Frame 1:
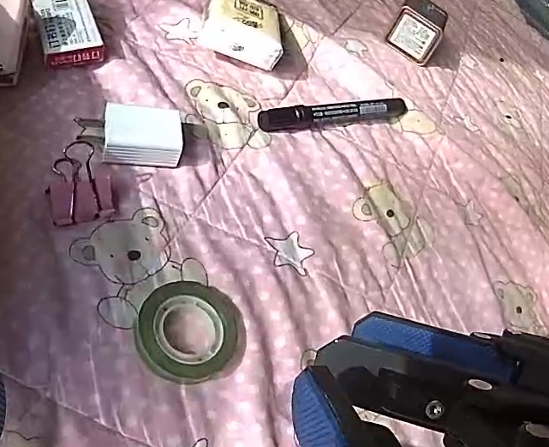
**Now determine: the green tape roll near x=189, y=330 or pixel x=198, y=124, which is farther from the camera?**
Pixel x=198, y=124.

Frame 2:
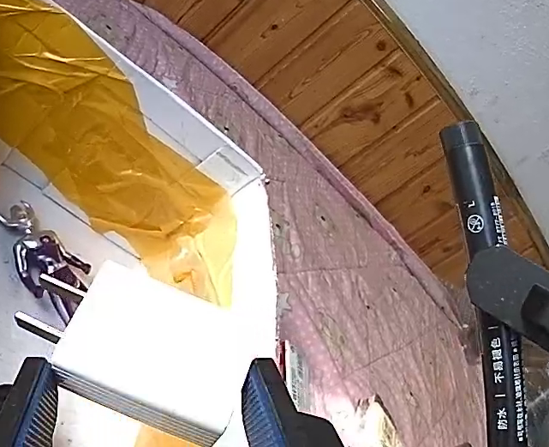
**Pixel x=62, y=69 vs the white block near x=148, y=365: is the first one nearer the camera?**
Nope.

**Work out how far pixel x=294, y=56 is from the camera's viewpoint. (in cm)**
67.6 centimetres.

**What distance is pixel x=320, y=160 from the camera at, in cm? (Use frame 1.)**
34.4 centimetres.

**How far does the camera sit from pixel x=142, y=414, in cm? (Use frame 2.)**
10.9 centimetres.

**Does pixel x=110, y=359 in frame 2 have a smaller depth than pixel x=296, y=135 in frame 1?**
Yep.

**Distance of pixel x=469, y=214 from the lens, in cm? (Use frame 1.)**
39.1 centimetres.

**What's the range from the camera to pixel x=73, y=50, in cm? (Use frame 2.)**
26.3 centimetres.

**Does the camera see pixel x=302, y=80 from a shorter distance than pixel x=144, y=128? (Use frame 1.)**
Nope.

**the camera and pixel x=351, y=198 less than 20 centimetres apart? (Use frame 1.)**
Nope.

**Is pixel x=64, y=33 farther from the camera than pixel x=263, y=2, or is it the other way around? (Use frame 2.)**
Pixel x=263, y=2.

